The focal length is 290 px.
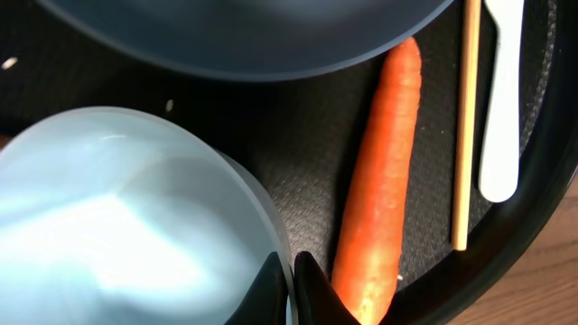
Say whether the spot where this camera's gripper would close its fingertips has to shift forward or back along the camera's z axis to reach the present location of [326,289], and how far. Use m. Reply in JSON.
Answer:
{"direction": "back", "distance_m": 0.029}

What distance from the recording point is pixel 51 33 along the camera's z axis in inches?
5.15

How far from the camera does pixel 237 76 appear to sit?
105 mm

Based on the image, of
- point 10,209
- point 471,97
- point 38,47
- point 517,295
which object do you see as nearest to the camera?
point 10,209

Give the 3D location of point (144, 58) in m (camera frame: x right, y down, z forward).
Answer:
(-0.049, -0.035, 0.097)

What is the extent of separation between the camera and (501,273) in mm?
155

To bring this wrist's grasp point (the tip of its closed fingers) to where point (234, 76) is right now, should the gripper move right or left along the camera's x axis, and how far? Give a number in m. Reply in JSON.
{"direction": "left", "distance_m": 0.019}

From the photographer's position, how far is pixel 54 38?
13.1 cm

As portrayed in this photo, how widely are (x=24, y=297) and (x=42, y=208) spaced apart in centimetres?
3.3

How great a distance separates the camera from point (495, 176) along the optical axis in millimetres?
159

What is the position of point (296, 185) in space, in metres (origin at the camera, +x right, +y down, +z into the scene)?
(0.003, 0.012, 0.151)

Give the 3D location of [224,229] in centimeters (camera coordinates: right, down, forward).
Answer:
(-2.8, 2.8, 12.3)

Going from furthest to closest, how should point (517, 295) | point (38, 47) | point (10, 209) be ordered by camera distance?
point (517, 295) → point (38, 47) → point (10, 209)

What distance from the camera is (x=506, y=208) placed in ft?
0.524

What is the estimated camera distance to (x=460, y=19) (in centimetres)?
15.1

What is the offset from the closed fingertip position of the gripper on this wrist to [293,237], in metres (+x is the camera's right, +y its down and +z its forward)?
(0.002, 0.006, 0.058)

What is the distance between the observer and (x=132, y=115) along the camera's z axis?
0.322 ft

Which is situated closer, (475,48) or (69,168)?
(69,168)

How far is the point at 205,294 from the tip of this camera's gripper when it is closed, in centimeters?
5.4

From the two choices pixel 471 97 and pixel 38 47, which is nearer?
pixel 38 47

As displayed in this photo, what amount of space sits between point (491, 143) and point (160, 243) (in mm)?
173

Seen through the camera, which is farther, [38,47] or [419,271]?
[419,271]

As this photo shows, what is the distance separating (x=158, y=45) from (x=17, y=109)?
82 millimetres

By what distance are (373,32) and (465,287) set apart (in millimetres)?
137

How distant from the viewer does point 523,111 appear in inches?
6.25

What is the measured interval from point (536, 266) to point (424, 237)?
81 mm

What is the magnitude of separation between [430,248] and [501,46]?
114 mm
